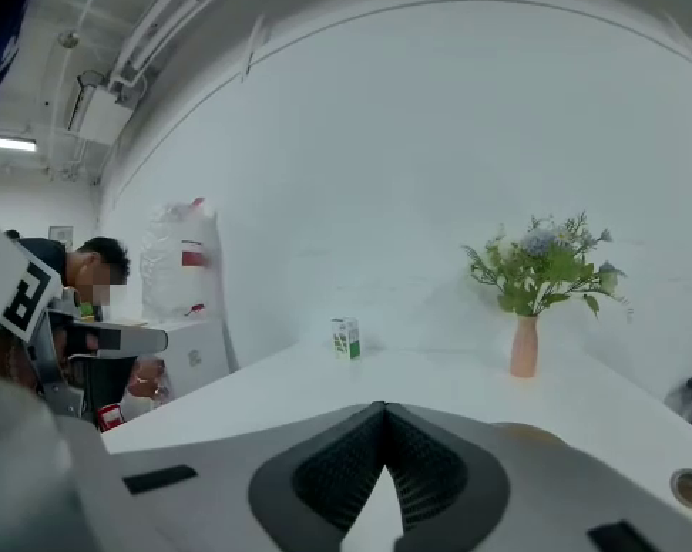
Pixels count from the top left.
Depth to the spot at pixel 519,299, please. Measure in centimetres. The spot at pixel 519,299 sits about 33.3 cm away.
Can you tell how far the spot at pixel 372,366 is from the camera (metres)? The camera is 0.493 m from the spot at pixel 372,366.
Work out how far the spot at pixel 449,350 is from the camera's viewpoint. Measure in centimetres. About 52.5 cm.
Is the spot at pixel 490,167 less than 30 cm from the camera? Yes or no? no
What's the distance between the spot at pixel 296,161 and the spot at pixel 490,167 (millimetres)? Straight line: 629 mm.
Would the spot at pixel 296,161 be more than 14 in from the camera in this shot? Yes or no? yes
